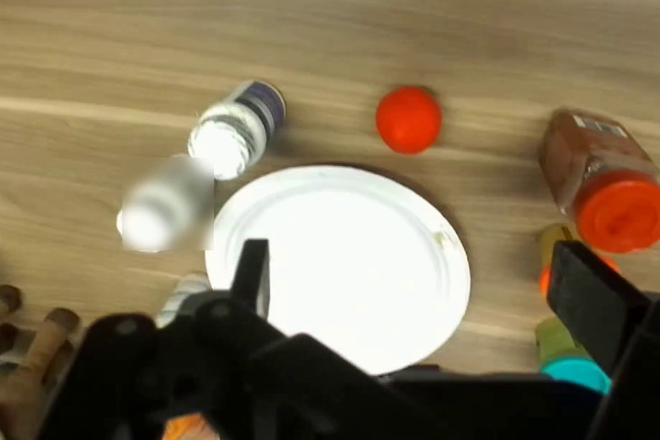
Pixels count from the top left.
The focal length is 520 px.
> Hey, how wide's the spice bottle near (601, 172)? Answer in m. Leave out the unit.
0.058
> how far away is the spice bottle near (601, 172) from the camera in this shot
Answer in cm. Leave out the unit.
27.4
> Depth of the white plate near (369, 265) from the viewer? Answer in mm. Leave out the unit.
442
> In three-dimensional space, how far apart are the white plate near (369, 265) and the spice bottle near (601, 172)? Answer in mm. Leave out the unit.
211
